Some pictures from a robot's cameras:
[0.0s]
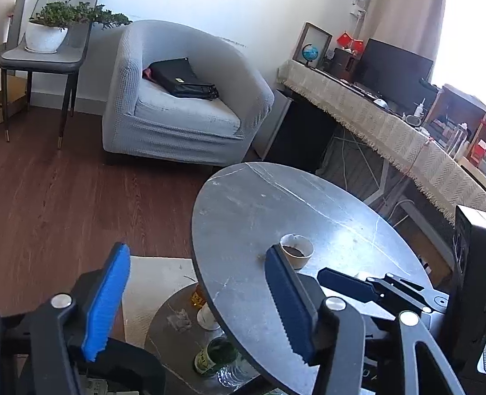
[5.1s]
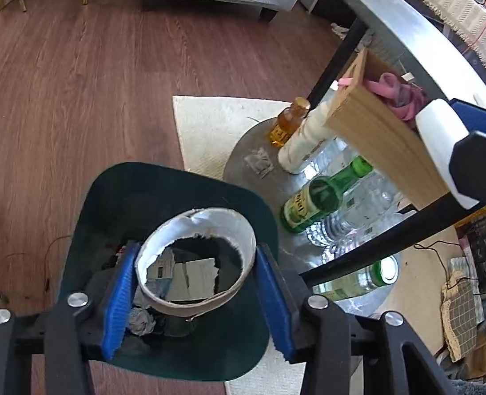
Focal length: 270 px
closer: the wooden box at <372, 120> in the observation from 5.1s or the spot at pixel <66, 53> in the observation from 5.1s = the wooden box at <372, 120> in the observation from 5.1s
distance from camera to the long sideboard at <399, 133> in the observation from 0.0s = 102 cm
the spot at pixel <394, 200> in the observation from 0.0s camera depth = 127 cm
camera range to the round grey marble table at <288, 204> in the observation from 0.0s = 45 cm
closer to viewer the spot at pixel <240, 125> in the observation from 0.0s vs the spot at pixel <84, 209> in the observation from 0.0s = the spot at pixel <84, 209> in the observation from 0.0s
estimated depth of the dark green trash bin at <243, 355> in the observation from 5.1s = 27 cm
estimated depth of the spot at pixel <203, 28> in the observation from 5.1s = 92 cm
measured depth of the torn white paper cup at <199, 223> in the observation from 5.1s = 13 cm
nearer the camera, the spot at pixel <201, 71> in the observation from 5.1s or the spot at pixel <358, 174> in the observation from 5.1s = the spot at pixel <358, 174> in the observation from 5.1s
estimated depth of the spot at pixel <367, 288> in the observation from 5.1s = 37 cm
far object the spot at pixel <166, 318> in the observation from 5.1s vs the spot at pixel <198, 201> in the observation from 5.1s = the spot at pixel <166, 318> in the observation from 5.1s
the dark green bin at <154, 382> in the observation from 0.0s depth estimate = 39 cm
